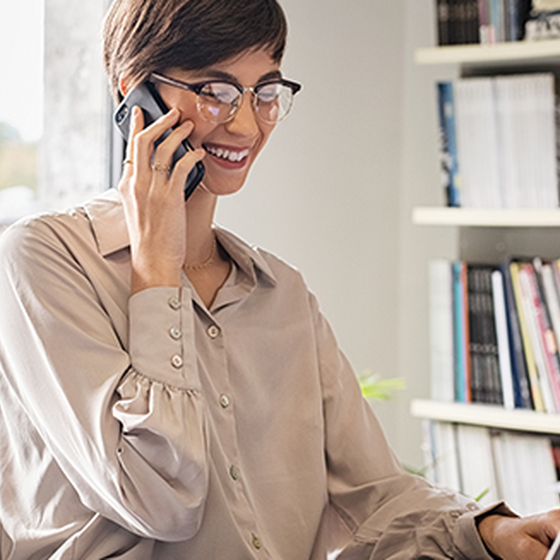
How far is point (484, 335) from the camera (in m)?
2.27
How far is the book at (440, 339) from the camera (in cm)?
231.2
